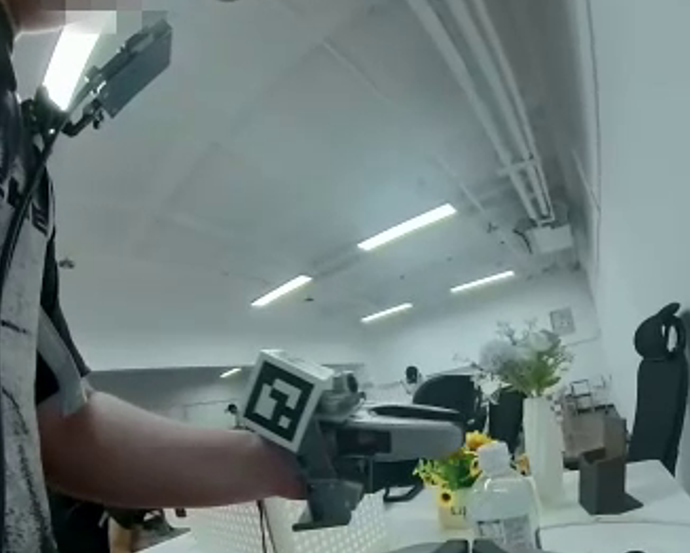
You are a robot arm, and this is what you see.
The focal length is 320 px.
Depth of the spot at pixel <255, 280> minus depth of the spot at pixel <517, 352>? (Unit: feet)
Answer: 19.0 feet
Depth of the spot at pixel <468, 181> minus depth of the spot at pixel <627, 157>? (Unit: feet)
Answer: 10.2 feet
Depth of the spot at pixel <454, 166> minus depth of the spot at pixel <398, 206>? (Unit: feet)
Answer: -2.7 feet
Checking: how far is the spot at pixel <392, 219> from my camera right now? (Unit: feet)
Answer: 16.2 feet
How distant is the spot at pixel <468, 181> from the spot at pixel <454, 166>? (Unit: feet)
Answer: 1.2 feet
